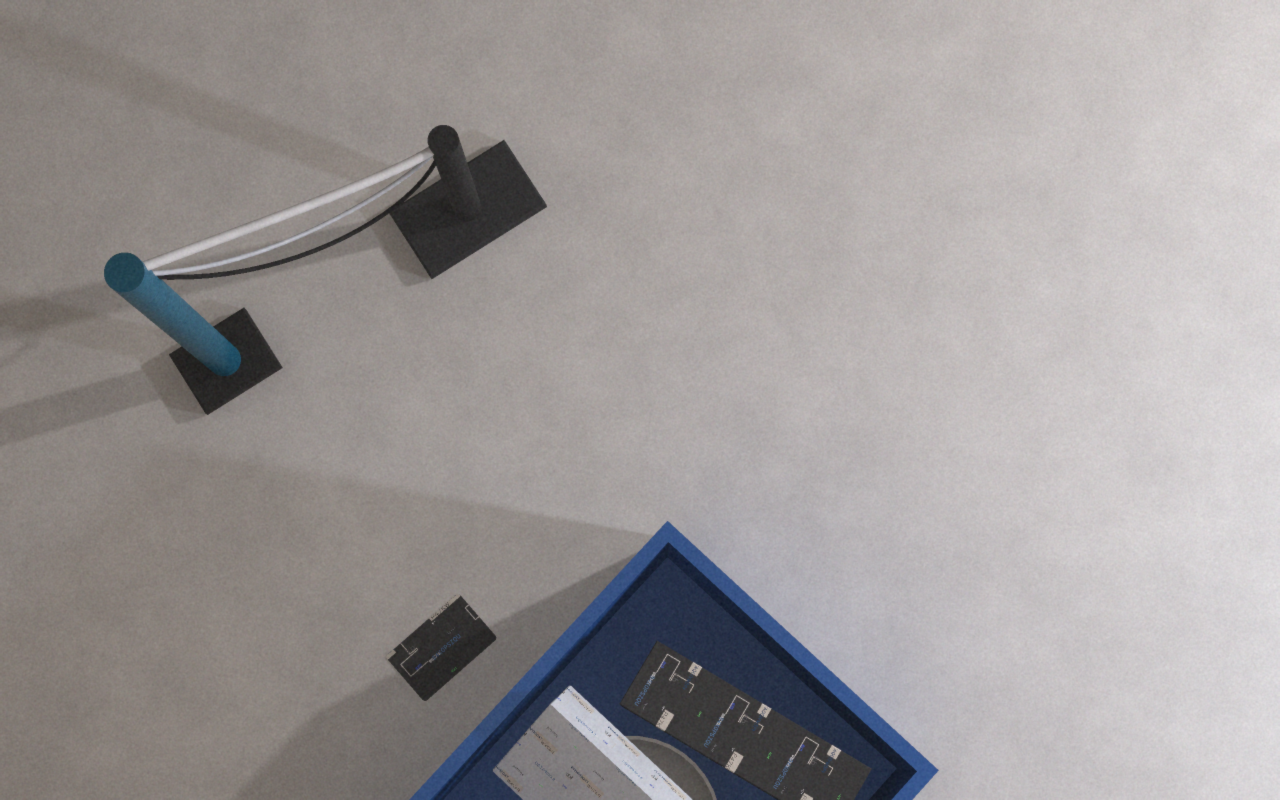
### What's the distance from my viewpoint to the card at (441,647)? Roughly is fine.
I'd say 2.1 meters.

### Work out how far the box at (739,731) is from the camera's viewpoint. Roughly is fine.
About 1.9 meters.

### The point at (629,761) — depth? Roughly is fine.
Roughly 1.9 meters from the viewpoint.

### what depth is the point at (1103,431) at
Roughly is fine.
Somewhere near 2.1 meters.

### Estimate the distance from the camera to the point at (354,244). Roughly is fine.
Around 2.2 meters.

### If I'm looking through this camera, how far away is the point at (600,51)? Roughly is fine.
2.2 meters or so.

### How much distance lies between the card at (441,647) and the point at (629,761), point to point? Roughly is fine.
Just about 0.3 meters.

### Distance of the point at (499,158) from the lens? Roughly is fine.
2.2 meters.

